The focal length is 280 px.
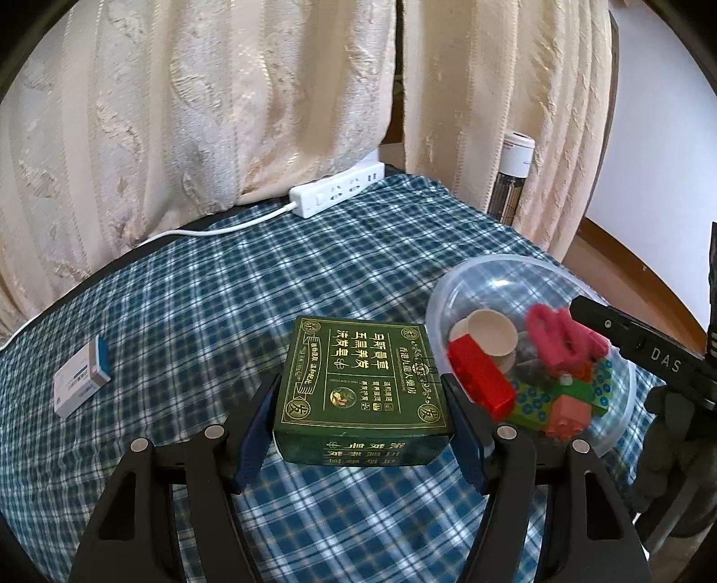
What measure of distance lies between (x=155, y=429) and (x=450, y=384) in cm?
23.7

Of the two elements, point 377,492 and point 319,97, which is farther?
point 319,97

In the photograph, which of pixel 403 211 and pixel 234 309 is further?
pixel 403 211

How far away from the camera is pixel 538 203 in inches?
35.83

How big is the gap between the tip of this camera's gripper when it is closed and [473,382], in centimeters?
8.5

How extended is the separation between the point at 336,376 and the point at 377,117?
395 mm

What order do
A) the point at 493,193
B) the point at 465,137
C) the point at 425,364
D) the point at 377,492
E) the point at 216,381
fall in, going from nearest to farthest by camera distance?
1. the point at 425,364
2. the point at 377,492
3. the point at 216,381
4. the point at 465,137
5. the point at 493,193

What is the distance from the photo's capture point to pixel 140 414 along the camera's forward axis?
179 millimetres

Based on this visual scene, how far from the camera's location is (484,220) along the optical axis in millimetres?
385

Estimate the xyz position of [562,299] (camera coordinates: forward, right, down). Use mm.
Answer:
(266, 243, -6)

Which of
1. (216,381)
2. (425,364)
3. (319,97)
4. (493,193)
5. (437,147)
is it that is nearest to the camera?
(425,364)

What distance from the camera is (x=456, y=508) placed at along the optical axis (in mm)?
139

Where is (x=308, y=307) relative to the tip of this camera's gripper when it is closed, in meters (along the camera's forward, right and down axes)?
(0.139, -0.050, -0.031)

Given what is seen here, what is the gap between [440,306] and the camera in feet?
0.74

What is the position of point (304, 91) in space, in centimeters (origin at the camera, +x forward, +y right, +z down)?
(34.7, -9.1, -34.7)

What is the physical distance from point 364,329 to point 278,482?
12.9cm

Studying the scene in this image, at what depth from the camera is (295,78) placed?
329 millimetres

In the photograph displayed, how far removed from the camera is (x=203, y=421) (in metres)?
0.18

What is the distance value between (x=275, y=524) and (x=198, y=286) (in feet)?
0.90

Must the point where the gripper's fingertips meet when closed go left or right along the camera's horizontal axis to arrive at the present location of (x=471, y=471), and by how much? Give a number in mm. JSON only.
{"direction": "right", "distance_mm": 35}

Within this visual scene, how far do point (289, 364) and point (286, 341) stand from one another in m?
0.14

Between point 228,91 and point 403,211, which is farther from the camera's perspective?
point 403,211

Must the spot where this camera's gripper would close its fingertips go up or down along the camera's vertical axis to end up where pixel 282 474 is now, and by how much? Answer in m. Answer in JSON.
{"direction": "down", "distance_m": 0.084}

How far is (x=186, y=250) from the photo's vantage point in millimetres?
352

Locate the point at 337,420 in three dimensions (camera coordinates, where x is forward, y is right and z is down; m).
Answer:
(0.089, -0.008, 0.040)

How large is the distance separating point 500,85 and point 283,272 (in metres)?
0.51

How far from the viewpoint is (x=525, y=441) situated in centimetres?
6.6
